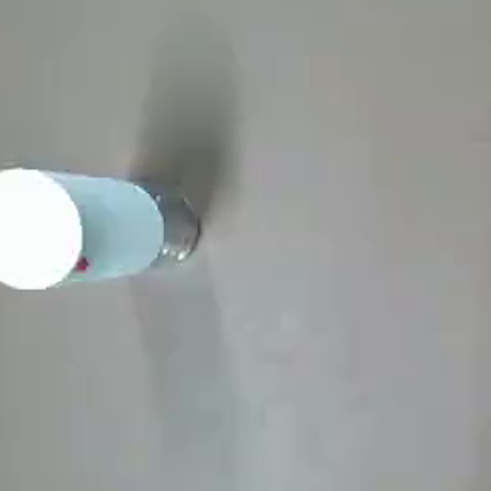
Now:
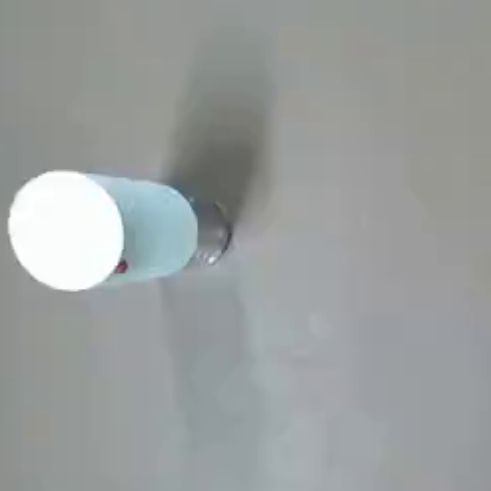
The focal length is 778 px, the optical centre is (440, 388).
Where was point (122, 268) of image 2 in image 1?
[82, 266]
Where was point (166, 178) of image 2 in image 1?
[133, 175]
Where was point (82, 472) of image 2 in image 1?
[57, 475]
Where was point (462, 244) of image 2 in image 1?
[435, 237]
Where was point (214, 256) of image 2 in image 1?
[183, 253]
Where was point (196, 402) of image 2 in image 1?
[171, 402]
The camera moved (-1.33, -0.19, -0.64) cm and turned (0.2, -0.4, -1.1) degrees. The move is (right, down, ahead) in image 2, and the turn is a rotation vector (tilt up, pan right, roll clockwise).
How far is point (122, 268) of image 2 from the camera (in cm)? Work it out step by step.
In image 1: (82, 266)
Lens distortion: small
With the camera's turn undone = (82, 266) rotated by (-0.2, 0.4, 1.1) degrees = (91, 262)
Shift in x = 91 - 122 = -31 px
Pixels from centre = 91 - 440 = -349 px
Depth = (focal length * move right - pixels from centre * move ahead) / shift = (778 * (-1.33) - (-349) * (-0.64)) / (-31) = (-1034.74 - 223.36) / (-31) = -1258.1 / (-31) = 40.6 cm
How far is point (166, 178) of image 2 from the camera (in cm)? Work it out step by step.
In image 1: (133, 175)
Lens distortion: small
With the camera's turn undone = (133, 175) rotated by (-0.2, 0.4, 1.1) degrees = (144, 173)
Shift in x = 144 - 166 = -22 px
Pixels from centre = 144 - 440 = -296 px
Depth = (focal length * move right - pixels from centre * move ahead) / shift = (778 * (-1.33) - (-296) * (-0.64)) / (-22) = (-1034.74 - 189.44) / (-22) = -1224.18 / (-22) = 55.6 cm
